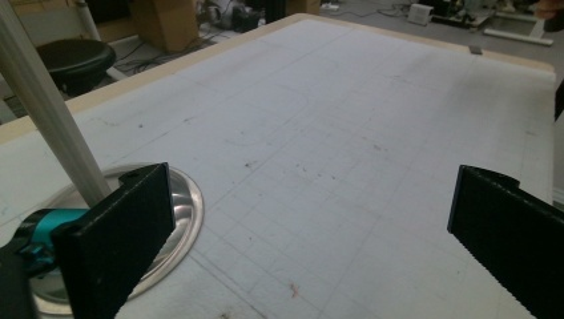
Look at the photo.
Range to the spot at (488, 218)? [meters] Roughly 0.077 meters from the viewpoint.
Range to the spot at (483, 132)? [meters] Roughly 0.351 meters from the viewpoint.
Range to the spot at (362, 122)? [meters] Roughly 0.363 meters from the viewpoint.
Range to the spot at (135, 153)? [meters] Roughly 0.309 meters from the viewpoint.
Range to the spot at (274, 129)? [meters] Roughly 0.348 meters from the viewpoint.
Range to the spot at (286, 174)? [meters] Roughly 0.286 meters from the viewpoint.
